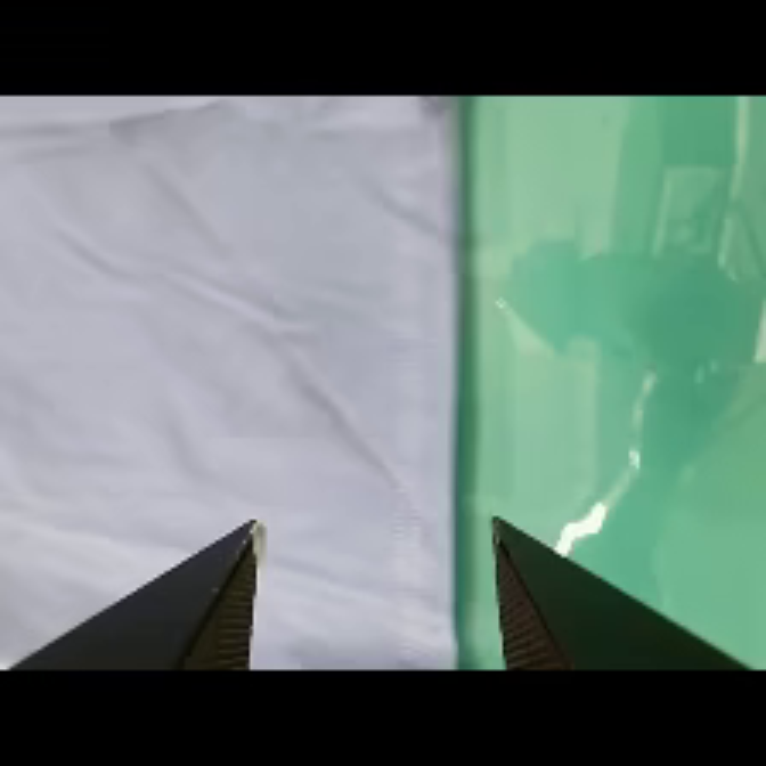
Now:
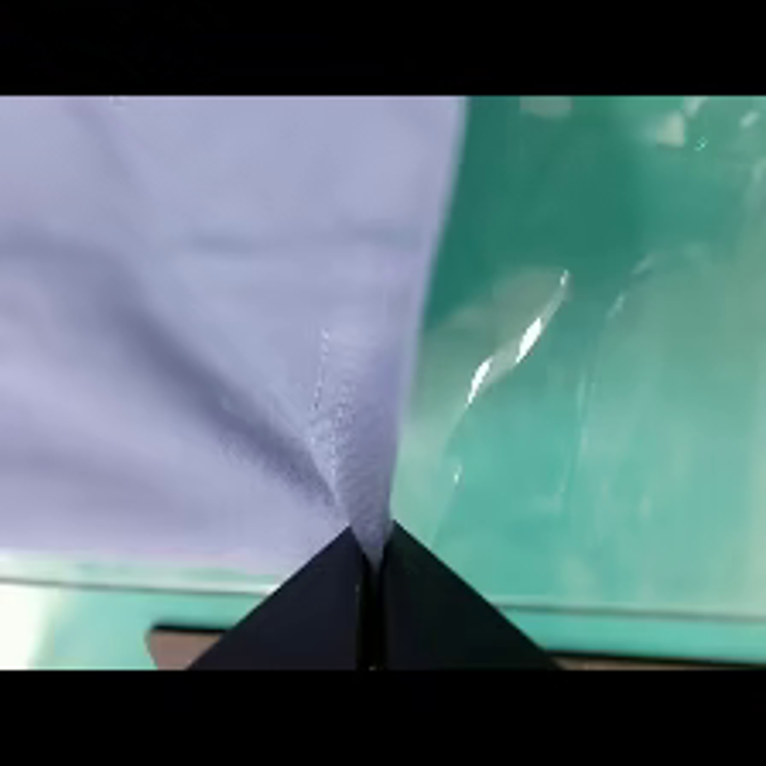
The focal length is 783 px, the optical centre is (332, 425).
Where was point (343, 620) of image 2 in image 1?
on the gripper
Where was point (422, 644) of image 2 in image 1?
on the gripper
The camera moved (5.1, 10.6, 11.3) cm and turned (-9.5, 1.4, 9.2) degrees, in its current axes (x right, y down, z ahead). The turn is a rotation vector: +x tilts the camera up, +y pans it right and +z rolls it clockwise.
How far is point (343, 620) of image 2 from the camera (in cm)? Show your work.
In image 1: it moves with the camera, so can't triangulate
Depth by eye ≈ 11.8 cm
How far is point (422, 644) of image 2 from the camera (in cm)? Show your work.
In image 1: it moves with the camera, so can't triangulate
Depth by eye ≈ 11.2 cm
